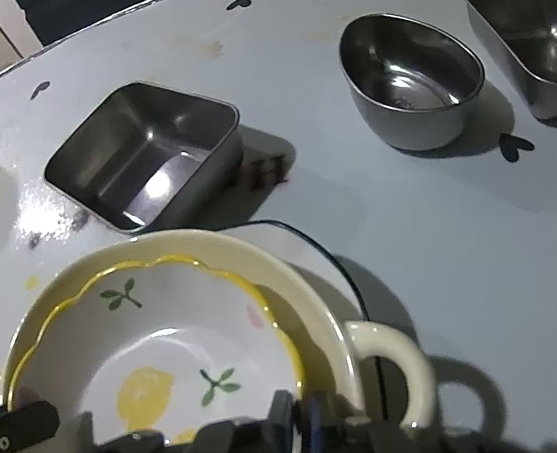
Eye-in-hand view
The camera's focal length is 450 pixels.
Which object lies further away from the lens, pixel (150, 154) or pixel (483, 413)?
pixel (150, 154)
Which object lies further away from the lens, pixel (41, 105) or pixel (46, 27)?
pixel (46, 27)
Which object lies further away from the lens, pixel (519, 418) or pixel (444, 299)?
pixel (444, 299)
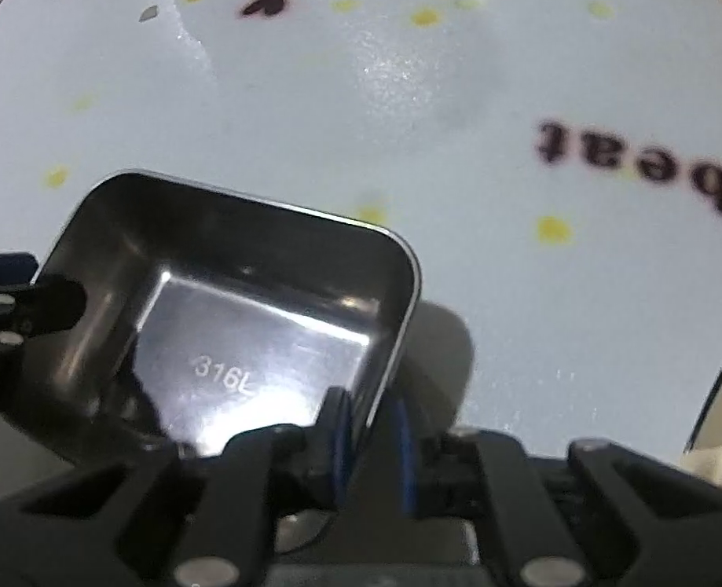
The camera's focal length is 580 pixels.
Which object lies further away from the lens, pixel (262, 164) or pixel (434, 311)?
pixel (262, 164)
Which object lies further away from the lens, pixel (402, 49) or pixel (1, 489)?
pixel (402, 49)
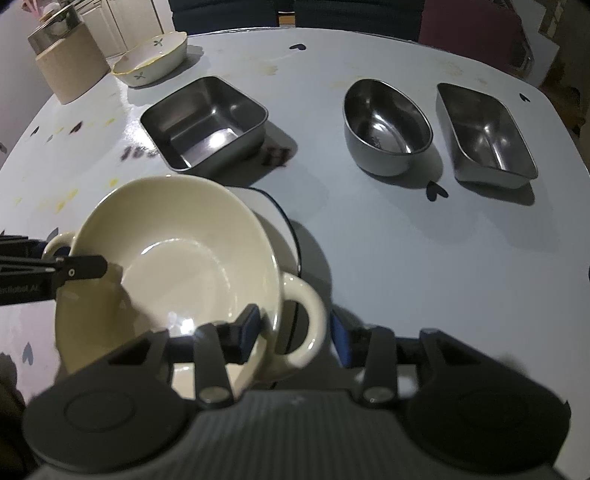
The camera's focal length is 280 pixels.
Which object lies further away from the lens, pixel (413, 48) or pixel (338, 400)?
pixel (413, 48)
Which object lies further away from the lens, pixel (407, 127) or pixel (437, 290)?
pixel (407, 127)
